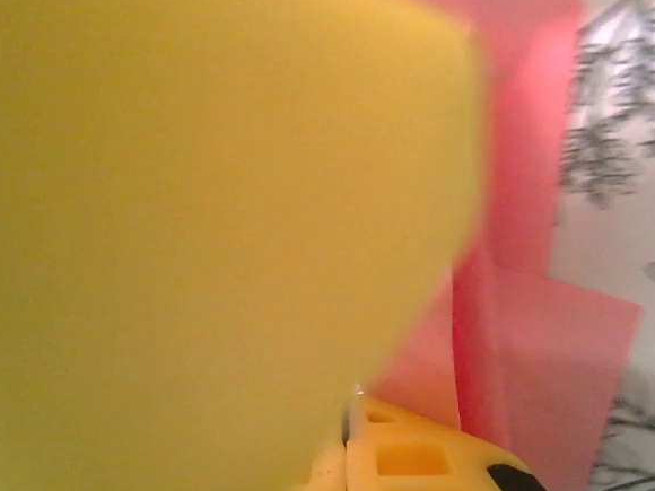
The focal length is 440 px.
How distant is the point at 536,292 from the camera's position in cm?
6.8

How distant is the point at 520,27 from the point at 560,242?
0.031 meters

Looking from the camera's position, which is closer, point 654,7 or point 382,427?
point 654,7

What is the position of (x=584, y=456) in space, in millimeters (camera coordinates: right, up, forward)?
(41, -34, 68)

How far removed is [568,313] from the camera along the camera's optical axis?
6.5 cm

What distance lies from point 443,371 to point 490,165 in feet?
0.121

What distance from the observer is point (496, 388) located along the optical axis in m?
0.075

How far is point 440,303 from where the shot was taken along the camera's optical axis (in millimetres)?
80

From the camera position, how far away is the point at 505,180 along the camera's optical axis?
2.66 inches

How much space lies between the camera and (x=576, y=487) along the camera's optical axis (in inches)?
2.77

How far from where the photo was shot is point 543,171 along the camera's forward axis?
0.207ft

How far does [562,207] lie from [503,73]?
0.070ft

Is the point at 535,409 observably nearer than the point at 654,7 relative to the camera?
No

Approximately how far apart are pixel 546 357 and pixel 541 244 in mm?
19

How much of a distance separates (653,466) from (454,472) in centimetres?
2.9

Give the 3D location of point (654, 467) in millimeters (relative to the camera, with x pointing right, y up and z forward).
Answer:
(47, -32, 62)

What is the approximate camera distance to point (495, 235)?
0.071 meters

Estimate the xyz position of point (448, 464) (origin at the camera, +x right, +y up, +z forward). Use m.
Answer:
(0.018, -0.032, 0.064)

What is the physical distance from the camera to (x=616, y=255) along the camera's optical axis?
0.194ft
